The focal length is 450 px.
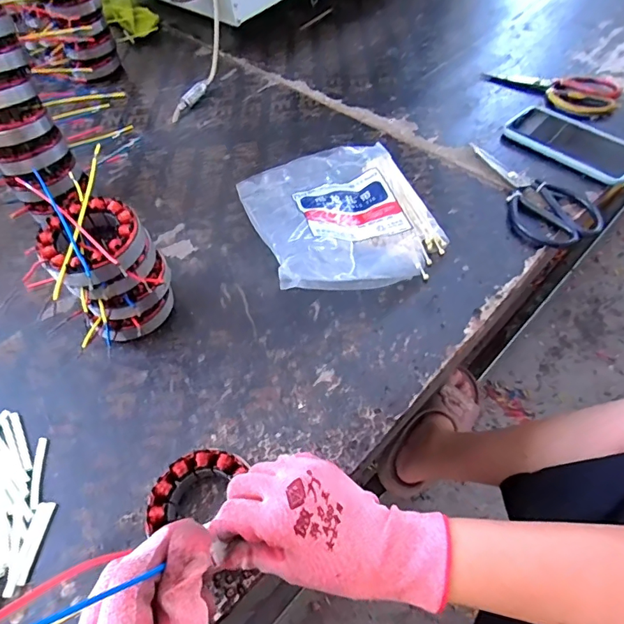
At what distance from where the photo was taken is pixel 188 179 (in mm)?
624

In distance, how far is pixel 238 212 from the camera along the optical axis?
0.57 metres

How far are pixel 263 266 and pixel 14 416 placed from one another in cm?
28.8

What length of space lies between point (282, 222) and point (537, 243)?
0.28 metres

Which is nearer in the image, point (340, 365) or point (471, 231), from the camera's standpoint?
point (340, 365)

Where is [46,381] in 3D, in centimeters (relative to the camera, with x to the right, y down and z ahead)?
(-26.4, 7.0, 44.8)

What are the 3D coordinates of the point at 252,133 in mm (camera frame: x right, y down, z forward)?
(-89, -268, 673)

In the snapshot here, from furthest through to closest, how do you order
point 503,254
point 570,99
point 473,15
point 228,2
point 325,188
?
point 473,15 > point 228,2 > point 570,99 > point 325,188 > point 503,254

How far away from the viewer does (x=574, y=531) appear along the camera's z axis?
0.28 m

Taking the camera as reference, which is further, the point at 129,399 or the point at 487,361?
the point at 487,361

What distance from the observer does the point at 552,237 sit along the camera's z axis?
0.50 meters

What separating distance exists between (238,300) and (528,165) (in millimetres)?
406

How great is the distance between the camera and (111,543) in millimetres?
359

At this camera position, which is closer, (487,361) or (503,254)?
(503,254)

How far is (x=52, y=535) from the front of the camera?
364 mm

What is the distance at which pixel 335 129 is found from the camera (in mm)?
658

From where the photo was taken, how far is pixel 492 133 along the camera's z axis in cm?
62.2

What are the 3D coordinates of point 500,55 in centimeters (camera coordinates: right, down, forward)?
(32.9, -44.8, 78.6)

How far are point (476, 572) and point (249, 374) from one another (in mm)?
252

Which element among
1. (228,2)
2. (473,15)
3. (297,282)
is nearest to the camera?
(297,282)

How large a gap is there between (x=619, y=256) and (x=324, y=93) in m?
0.90

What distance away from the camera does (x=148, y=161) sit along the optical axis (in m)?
0.66

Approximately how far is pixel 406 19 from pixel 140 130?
54.5cm
